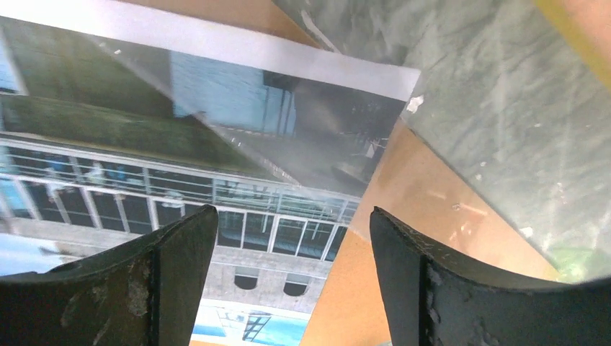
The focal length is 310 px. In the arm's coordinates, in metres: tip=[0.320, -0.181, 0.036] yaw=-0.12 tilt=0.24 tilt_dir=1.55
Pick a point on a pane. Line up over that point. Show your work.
Pane: at (289, 226)
Going straight down, the gripper lands at: (294, 184)
Offset right in the picture ≈ -0.003 m
Offset up in the picture ≈ -0.035 m
Picture right, in the arm's axes = (cos(yaw), sin(yaw)) = (cos(-0.12), sin(-0.12)) = (0.993, -0.120)
Picture up, in the arm's axes = (-sin(yaw), cos(yaw)) = (0.120, 0.993)
Move = offset right * picture right + offset up * picture up = -0.003 * (0.993, -0.120) + (-0.035) * (0.120, 0.993) = (-0.007, -0.034) m
New position = tip + move = (0.320, -0.181) + (-0.007, -0.034) = (0.313, -0.215) m
Distance to move = sqrt((-0.007)^2 + (-0.034)^2) = 0.035 m
Lined up to begin with (within 0.02 m)? 0.035 >= 0.02, so no
